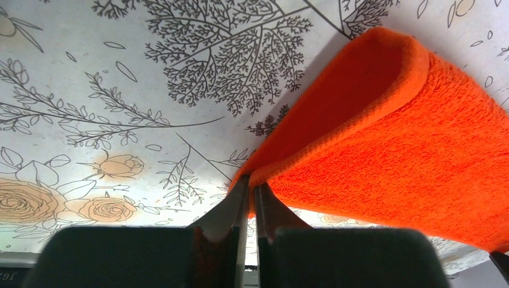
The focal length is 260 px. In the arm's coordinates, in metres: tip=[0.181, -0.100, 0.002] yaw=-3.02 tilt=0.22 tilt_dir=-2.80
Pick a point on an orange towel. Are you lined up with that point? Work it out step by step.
Orange towel: at (384, 152)
Where the gripper would land: (250, 176)
Error right in the picture ≈ 0.080 m
Error up in the picture ≈ 0.009 m
Picture right, in the arm's axes = (cos(yaw), sin(yaw)) = (cos(-3.02), sin(-3.02)) = (-0.993, -0.121)
Picture up, in the arm's axes = (-sin(yaw), cos(yaw)) = (0.121, -0.993)
Move = error right * picture right + error up * picture up = 0.080 * (-0.993, -0.121) + 0.009 * (0.121, -0.993) = (-0.078, -0.019) m
New position = tip + move = (0.181, -0.100) + (-0.078, -0.019) = (0.103, -0.119) m
Length of the move = sqrt((-0.078)^2 + (-0.019)^2) = 0.080 m
Lined up (within 0.02 m)? 0.080 >= 0.02, so no
